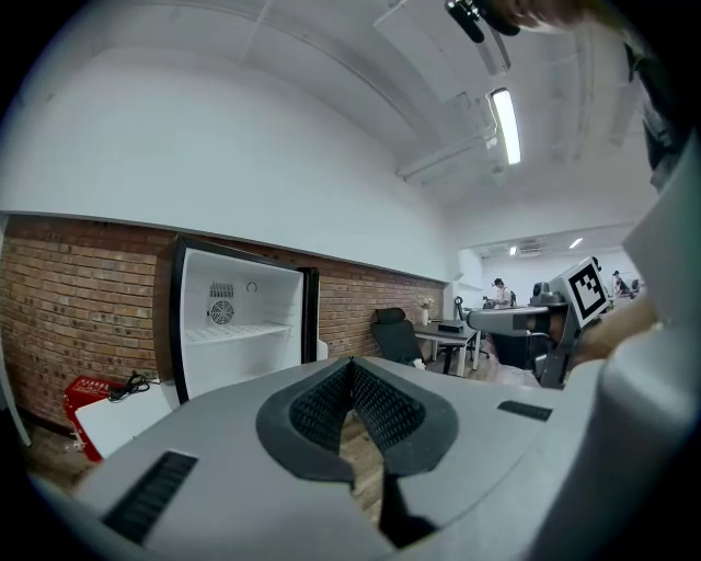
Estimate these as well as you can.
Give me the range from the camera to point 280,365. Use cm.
about 56.5cm
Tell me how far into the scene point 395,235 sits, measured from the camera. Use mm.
about 1776mm
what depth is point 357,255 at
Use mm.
about 1373mm
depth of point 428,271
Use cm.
about 228.6cm
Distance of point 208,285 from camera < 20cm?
no
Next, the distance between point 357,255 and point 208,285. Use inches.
about 43.0in
